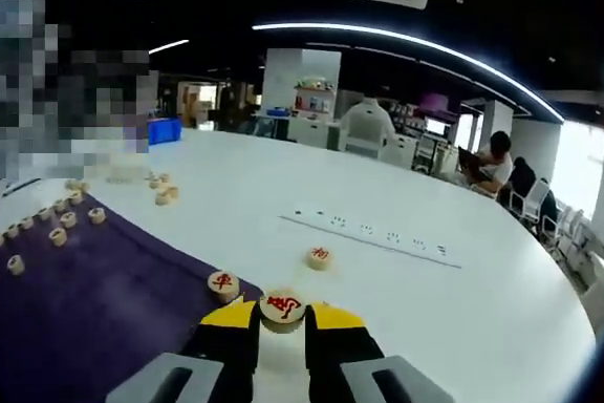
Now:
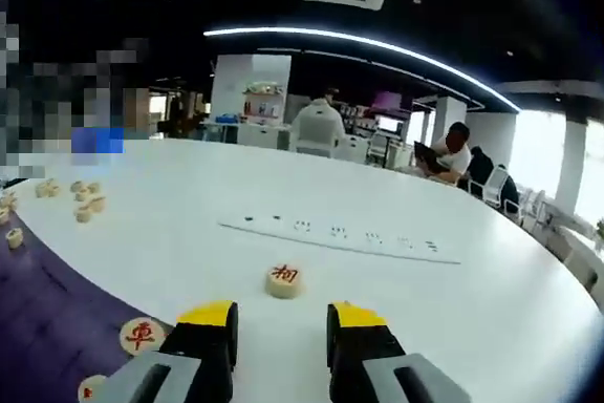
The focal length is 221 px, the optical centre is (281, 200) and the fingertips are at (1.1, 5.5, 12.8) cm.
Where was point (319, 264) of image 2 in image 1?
[346, 251]
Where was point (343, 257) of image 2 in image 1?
[367, 250]
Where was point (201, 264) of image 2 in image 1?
[260, 242]
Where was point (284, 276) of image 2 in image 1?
[319, 255]
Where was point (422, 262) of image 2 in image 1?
[432, 263]
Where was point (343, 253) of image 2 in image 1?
[367, 246]
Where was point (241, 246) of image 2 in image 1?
[290, 231]
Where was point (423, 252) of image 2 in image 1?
[434, 254]
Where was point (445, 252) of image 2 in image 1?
[452, 256]
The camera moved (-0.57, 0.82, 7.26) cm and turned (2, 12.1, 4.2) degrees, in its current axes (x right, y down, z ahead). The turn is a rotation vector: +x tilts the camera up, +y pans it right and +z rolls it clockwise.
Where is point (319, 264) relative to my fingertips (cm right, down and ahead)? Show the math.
Same point in image 1: (346, 251)
Lens distortion: too large to triangulate
Estimated depth ≈ 18.8 cm
Right of the camera ≈ 3.3 cm
Down from the camera ≈ 5.6 cm
From the fingertips = (right, down, depth) − fingertips = (3.3, 5.6, 18.8) − (1.1, 5.5, 12.8) = (2.2, 0.1, 6.0) cm
Between the fingers? no
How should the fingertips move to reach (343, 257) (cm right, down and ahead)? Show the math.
Same point in image 1: (367, 250)
Lens distortion: too large to triangulate
Estimated depth ≈ 20.1 cm
Right of the camera ≈ 5.9 cm
Down from the camera ≈ 5.4 cm
From the fingertips = (right, down, depth) − fingertips = (5.9, 5.4, 20.1) − (1.1, 5.5, 12.8) = (4.8, -0.1, 7.3) cm
Between the fingers? no
